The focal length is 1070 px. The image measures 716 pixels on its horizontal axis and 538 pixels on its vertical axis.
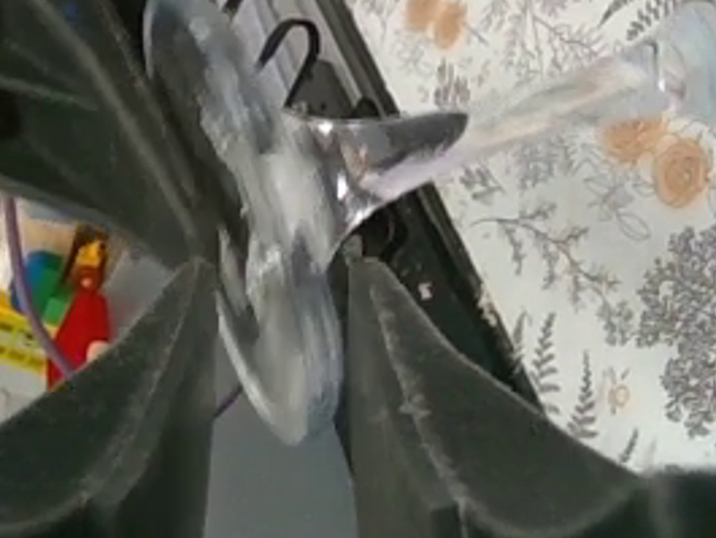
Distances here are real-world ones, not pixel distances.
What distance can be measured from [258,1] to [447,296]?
1.413 feet

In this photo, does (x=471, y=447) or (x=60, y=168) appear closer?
(x=471, y=447)

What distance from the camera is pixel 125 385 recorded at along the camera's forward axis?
9.7 centimetres

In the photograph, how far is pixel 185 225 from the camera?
0.170 m

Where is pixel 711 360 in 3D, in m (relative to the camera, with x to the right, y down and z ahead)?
(0.126, 0.032, 0.394)

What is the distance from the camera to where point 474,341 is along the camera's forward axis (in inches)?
20.68

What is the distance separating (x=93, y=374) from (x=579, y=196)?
15.59 inches

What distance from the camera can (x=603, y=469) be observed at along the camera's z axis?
8.1 cm

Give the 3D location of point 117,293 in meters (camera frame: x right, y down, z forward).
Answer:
(-0.240, 0.023, 1.056)

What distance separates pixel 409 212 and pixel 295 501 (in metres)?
0.186

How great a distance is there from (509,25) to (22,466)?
1.635ft

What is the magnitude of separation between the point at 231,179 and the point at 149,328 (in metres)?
0.053

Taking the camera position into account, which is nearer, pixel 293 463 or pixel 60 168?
pixel 60 168

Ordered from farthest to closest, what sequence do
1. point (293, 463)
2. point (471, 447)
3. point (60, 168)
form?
1. point (293, 463)
2. point (60, 168)
3. point (471, 447)

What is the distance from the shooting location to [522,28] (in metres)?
0.535

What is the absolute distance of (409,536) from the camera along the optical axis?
9.0cm

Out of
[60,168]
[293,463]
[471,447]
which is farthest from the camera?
[293,463]

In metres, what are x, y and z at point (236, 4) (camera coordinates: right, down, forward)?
(-0.108, -0.235, 0.920)

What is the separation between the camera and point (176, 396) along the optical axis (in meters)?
0.103

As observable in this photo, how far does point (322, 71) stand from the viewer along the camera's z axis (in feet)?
2.409

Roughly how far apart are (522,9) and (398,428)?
0.473 metres

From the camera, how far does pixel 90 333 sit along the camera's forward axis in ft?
3.409
